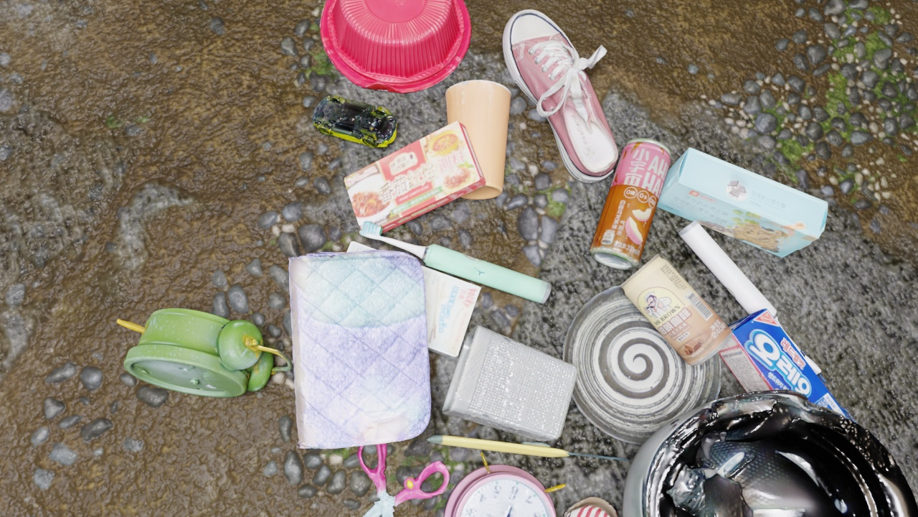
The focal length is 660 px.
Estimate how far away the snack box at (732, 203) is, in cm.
77.2
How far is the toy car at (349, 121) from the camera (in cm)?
78.7
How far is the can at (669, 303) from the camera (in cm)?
71.2
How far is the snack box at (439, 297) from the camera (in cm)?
73.2
